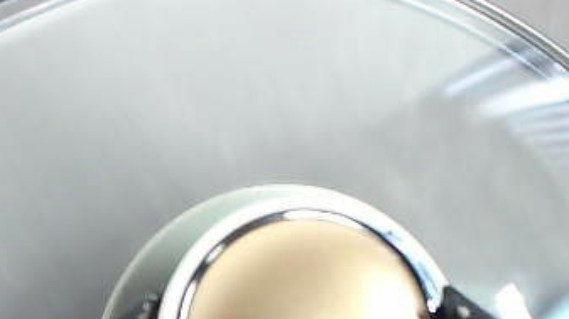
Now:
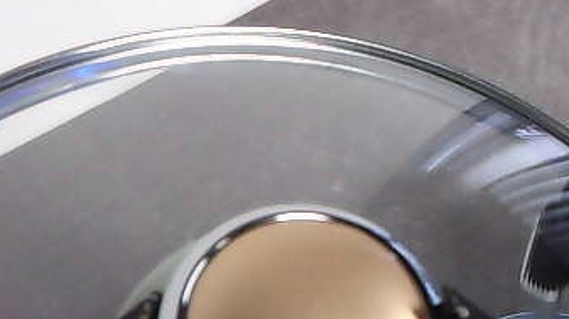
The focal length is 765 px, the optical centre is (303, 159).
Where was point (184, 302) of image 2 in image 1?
moved
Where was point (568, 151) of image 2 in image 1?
moved
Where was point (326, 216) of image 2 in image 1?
moved
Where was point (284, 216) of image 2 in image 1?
moved
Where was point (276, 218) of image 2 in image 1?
moved
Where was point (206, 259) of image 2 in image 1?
moved
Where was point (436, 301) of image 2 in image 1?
on the gripper
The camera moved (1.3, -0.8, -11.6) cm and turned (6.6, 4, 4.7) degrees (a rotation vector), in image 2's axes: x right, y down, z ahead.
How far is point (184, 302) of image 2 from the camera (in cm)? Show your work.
In image 1: it moved, so can't triangulate
Depth ≈ 10.9 cm
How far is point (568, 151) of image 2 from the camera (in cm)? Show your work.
In image 1: it moved, so can't triangulate
Depth ≈ 20.2 cm
